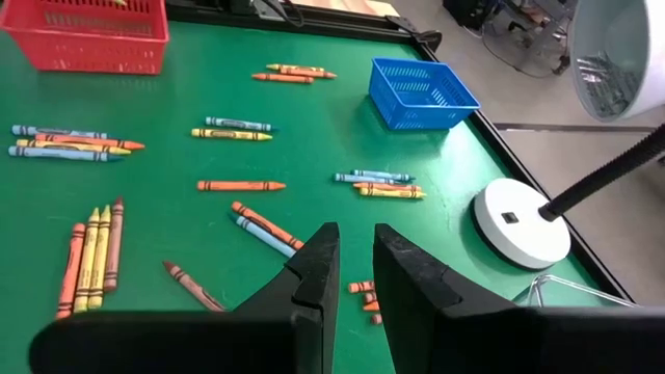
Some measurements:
**Question:** After spinning the image a half circle, would the red basket at (77,35) lie left or right of centre?
**Answer:** Right.

**Question:** If the right half of the photo were blacked out, could you still see the red basket at (77,35)?
**Answer:** Yes.

**Question:** Which has less clearance from the photo's bottom edge, the orange crayon at (65,304) or the teal crayon at (17,151)?
**Answer:** The orange crayon.

**Question:** To make the orange crayon at (65,304) bump the brown crayon at (179,274) by a sideways shove, should the shove go rightward or leftward, as the camera sees it?
**Answer:** Rightward.

